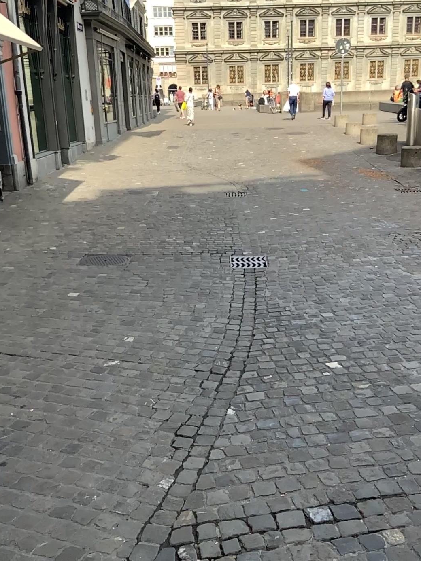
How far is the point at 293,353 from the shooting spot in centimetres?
413

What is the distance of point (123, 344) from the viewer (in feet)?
14.4

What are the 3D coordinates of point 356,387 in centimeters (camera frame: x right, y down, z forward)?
(82, 60, 358)

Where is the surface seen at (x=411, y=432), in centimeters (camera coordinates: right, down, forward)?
(96, 73, 304)

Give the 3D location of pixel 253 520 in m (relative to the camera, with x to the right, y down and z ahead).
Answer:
(0.17, 0.93, 2.48)

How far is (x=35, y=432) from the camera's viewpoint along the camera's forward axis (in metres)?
3.21

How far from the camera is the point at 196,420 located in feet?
10.9

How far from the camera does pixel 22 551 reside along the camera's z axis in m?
2.35

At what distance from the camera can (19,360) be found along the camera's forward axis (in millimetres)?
4130

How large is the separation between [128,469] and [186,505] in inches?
15.6

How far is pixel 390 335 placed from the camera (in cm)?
430

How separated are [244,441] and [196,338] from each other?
1.45m

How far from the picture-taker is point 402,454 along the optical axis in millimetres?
2869

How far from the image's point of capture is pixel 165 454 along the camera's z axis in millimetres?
3013

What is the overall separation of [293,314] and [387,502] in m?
2.41
